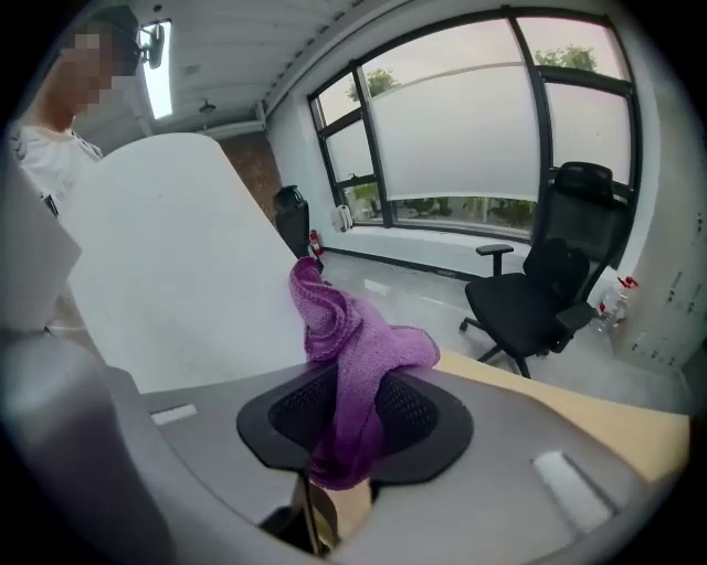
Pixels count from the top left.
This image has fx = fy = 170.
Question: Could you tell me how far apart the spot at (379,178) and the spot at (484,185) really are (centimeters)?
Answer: 118 centimetres

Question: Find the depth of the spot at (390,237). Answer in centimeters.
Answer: 194 centimetres

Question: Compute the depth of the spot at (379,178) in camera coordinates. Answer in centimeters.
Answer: 187 centimetres

